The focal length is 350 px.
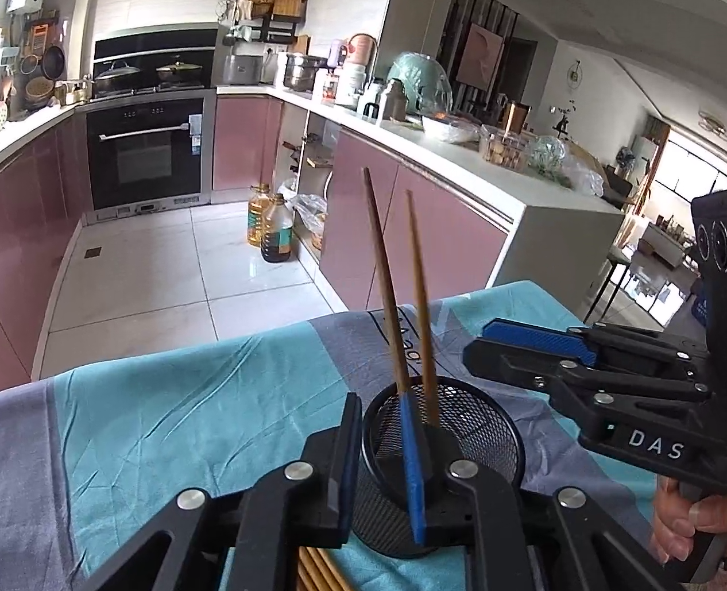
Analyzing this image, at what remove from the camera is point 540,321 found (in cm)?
44.1

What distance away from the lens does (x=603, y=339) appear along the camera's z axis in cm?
15.0

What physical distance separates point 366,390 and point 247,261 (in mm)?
1575

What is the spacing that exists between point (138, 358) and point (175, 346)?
1.092 metres

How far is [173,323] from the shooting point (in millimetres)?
1298

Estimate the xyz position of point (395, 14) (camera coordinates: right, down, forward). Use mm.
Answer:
(137, -1372, 1309)

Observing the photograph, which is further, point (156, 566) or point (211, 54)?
point (211, 54)

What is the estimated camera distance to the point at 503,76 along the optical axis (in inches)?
126.09

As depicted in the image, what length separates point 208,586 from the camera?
47 millimetres

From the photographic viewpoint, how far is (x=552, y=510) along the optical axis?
59 mm

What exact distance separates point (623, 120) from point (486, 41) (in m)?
3.480

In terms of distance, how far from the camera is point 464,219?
0.752 meters

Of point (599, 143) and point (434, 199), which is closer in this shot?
point (434, 199)

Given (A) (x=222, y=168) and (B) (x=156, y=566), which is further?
(A) (x=222, y=168)

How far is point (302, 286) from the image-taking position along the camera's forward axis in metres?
1.650

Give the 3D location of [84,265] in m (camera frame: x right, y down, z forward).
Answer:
(-1.499, -0.183, 1.457)

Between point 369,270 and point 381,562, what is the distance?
1.032 meters
